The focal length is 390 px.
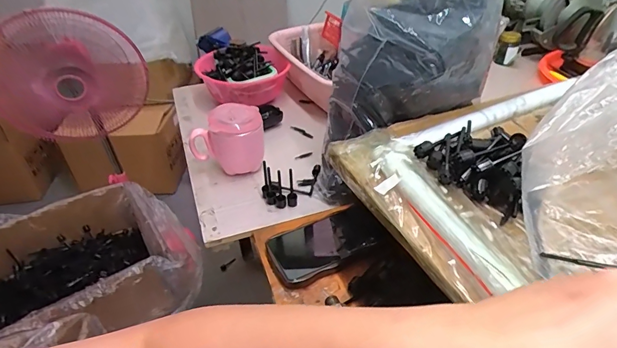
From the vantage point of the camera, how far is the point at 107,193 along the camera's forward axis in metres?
1.010

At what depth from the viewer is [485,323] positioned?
18.3cm

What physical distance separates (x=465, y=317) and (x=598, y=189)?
0.850ft

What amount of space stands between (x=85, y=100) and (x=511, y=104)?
0.981m

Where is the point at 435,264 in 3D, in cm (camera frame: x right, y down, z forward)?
(9.9, 7.1, 30.6)

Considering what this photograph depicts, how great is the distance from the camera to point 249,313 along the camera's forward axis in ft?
0.820

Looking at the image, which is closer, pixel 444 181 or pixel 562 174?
pixel 562 174

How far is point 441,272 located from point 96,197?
0.954 m

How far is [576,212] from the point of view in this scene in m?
0.334

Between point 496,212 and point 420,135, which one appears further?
point 420,135

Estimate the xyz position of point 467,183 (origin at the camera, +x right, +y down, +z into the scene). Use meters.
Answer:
(0.147, 0.009, 0.359)

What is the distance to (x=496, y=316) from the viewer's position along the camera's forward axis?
185 mm

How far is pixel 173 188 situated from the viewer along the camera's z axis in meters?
1.720

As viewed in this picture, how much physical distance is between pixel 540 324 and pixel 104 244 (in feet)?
3.451

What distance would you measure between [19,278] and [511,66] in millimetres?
1301

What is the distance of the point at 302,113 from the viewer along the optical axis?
2.468ft

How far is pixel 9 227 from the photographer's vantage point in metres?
0.941

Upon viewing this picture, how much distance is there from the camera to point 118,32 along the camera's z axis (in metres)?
0.888

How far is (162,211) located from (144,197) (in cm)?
8.8

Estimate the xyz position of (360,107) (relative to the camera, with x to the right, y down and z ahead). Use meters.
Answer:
(0.066, -0.084, 0.494)

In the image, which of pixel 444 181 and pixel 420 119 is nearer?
pixel 444 181

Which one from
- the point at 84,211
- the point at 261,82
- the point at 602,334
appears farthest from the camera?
the point at 84,211

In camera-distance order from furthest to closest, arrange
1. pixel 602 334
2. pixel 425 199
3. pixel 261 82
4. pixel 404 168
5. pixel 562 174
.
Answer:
1. pixel 261 82
2. pixel 404 168
3. pixel 425 199
4. pixel 562 174
5. pixel 602 334
